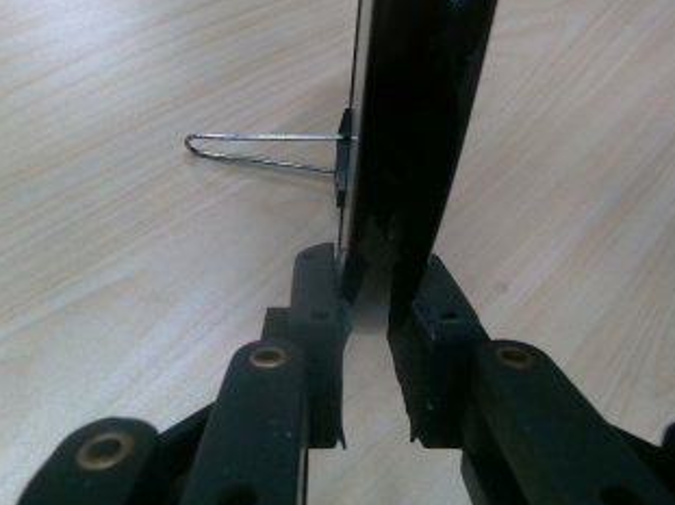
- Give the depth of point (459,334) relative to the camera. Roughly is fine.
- roughly 0.08 m
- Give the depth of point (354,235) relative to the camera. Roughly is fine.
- roughly 0.07 m
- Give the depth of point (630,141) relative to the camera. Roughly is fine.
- roughly 0.29 m
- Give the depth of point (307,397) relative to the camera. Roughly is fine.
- roughly 0.07 m
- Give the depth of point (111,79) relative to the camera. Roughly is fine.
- roughly 0.22 m
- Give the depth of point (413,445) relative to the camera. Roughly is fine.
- roughly 0.18 m
